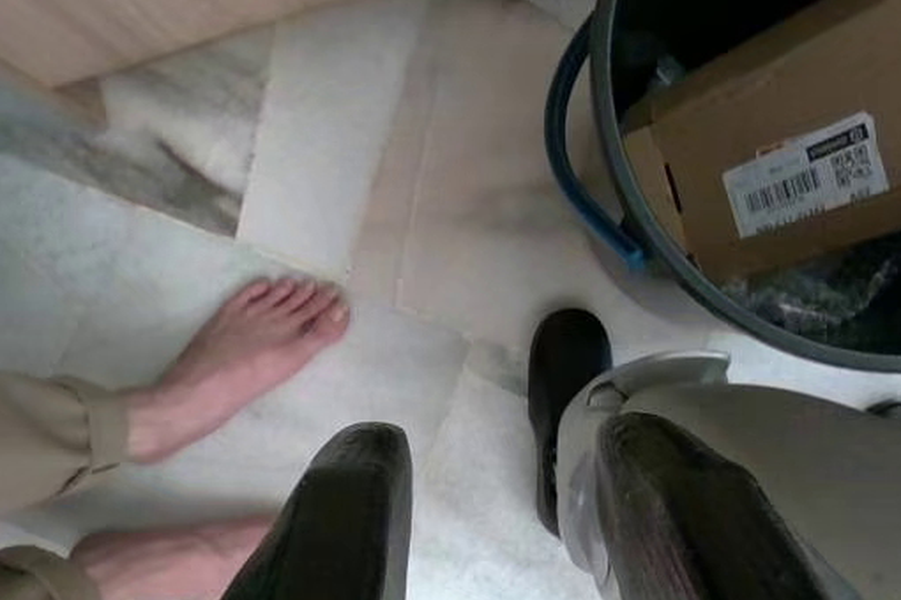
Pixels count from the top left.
Is the width of the white shipping label shorter than 30mm?
no
From the box at (852, 126), in which camera directions and by how much does the white shipping label at (824, 170) lie? Left/right, up/down, forward/back please.
left by 7mm; down by 21mm; forward by 19mm
